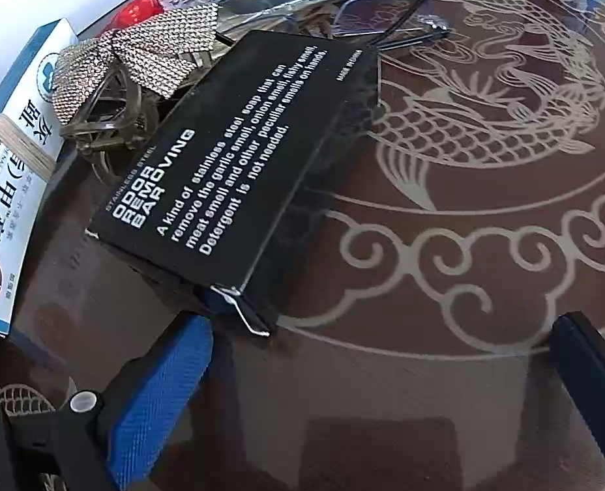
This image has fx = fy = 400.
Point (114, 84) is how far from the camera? ~0.131 metres
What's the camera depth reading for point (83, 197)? ~0.159 metres
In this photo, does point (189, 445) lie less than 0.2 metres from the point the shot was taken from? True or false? True
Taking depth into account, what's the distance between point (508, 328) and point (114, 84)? ~0.159 metres
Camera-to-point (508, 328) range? ~0.105 metres
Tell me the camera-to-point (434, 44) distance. ~0.176 metres
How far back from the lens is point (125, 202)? ~0.107 metres
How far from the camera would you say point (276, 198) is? ~0.100 metres
